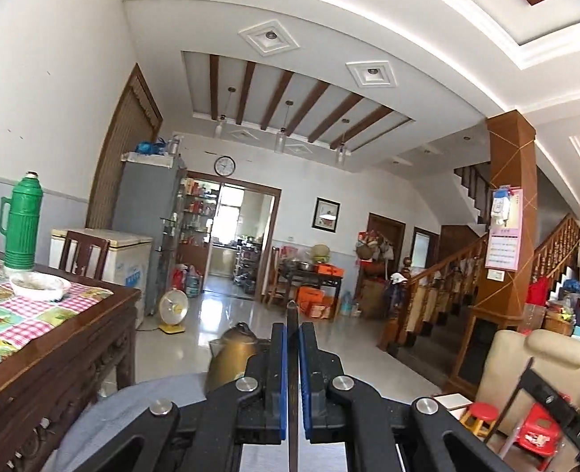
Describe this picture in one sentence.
A black gripper is in front of a bright, high-ceilinged home interior with wooden furniture, a staircase on the right and a doorway at the back.
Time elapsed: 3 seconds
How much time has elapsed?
3 seconds have elapsed.
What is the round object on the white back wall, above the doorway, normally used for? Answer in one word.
Timekeeping
Distance of the brass kettle at (235, 355) from the lens? A rough figure will do.
2 feet
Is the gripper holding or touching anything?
The gripper does not appear to be holding anything.
